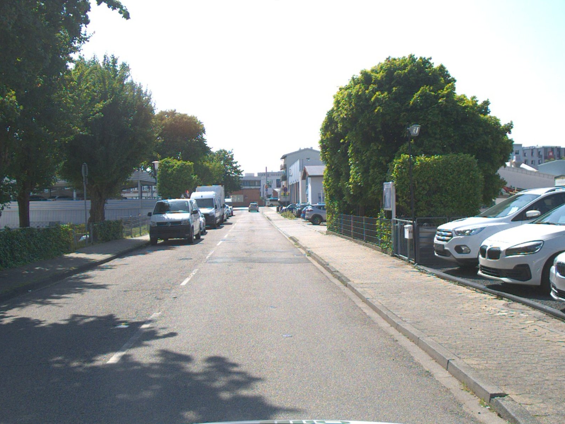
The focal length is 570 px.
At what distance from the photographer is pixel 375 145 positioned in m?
19.1

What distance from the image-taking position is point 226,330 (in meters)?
7.35

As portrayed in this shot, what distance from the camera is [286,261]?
16834mm

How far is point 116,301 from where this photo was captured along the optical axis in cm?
995

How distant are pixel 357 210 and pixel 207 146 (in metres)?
42.0

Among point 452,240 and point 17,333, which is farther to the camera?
point 452,240

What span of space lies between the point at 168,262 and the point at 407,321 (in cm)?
1057

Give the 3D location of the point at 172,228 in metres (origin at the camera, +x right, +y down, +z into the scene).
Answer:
(-4.79, 0.68, 24.66)

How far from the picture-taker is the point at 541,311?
7.74 metres

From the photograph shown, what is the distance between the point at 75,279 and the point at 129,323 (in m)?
6.33

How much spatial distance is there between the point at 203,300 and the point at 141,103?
1911 cm

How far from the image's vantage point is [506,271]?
9256 mm

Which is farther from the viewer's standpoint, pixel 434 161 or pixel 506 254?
pixel 434 161

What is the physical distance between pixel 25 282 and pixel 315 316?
295 inches

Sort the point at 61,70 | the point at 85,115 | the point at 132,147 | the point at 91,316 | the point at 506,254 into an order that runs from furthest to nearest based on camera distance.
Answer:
1. the point at 132,147
2. the point at 85,115
3. the point at 61,70
4. the point at 506,254
5. the point at 91,316

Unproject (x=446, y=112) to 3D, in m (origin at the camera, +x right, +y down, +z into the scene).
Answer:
(5.21, -2.99, 18.13)

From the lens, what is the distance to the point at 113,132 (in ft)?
81.3

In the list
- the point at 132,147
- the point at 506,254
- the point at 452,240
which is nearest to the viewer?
the point at 506,254

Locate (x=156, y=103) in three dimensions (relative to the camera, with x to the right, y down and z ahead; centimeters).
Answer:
(-607, -496, 2726)

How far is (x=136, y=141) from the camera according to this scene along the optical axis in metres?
26.7

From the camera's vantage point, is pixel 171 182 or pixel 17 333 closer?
pixel 17 333

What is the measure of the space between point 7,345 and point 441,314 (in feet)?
18.8

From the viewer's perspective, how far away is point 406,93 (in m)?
18.8
